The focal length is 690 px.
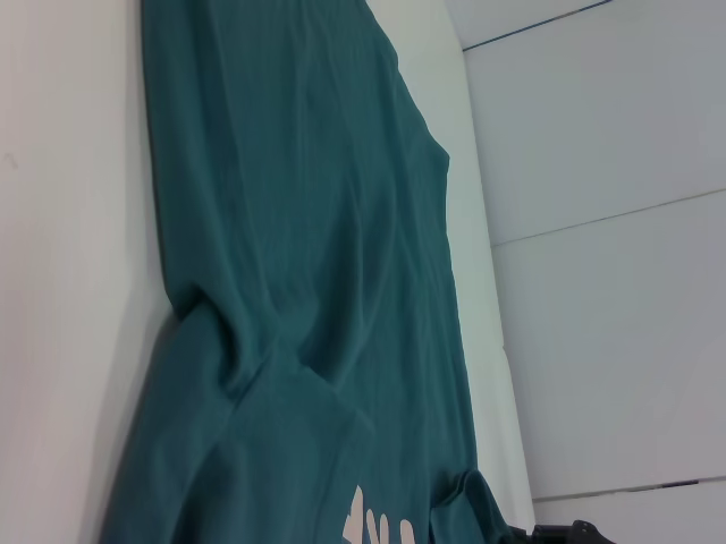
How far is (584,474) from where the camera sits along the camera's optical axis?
0.91 m

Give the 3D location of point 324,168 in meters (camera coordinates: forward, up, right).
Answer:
(0.439, 0.069, -0.019)

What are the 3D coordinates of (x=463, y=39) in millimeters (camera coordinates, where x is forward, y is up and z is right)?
(1210, 414, 187)

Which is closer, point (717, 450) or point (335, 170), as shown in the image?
point (335, 170)

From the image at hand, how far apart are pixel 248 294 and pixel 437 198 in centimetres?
48.3

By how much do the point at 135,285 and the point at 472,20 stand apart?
107.0 cm

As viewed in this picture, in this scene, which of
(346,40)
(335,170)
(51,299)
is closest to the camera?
(51,299)

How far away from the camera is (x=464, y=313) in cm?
75.9

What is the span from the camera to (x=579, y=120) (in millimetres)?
1108

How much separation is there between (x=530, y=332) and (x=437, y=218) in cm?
37.2

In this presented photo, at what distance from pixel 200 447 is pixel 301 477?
6.7 cm

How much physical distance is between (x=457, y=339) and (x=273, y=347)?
40.0 centimetres

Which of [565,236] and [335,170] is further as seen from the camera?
[565,236]

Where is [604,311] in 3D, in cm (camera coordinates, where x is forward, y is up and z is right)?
(98.0, -4.9, 35.0)

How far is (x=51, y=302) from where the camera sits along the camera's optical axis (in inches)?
8.06

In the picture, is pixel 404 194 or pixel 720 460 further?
pixel 720 460

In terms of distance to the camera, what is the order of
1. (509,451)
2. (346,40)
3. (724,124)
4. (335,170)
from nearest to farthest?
(335,170) → (346,40) → (509,451) → (724,124)

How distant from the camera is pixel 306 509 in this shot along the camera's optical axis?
0.947 ft

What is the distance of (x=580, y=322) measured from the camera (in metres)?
0.99

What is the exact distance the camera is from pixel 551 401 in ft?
3.15

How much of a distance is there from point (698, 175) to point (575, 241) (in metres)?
0.19

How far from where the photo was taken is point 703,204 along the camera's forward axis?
0.98 meters

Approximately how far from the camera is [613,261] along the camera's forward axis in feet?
3.29
